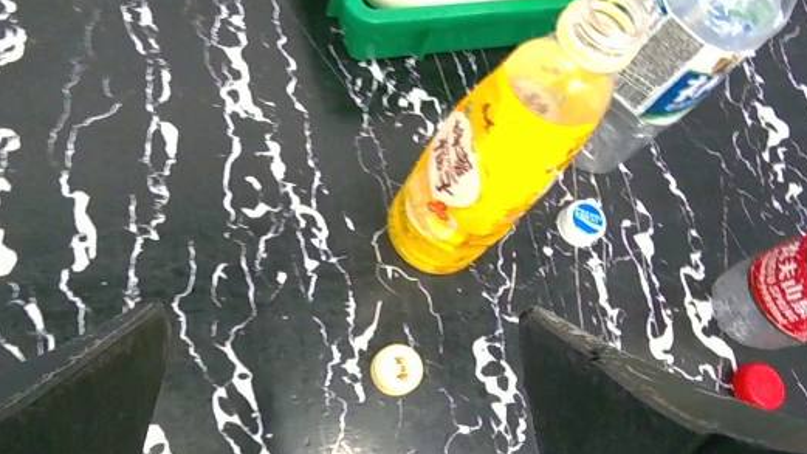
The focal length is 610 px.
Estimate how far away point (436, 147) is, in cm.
31.6
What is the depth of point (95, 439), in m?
0.11
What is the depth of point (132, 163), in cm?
39.3
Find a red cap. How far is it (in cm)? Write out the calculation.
Location: (756, 383)
Opposite edges: (735, 375), (784, 394)
Span in the image = √((784 − 735)² + (394 − 375)²) = 53 px
Actual span ≈ 3.3 cm
Distance = focal length × actual span ÷ span in the image = 610 × 3.3 ÷ 53 = 38.0 cm
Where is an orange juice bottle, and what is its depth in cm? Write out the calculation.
Location: (497, 151)
Opposite edges: (476, 88), (566, 166)
Span in the image = √((566 − 476)² + (166 − 88)²) = 119 px
Actual span ≈ 5.4 cm
Distance = focal length × actual span ÷ span in the image = 610 × 5.4 ÷ 119 = 27.7 cm
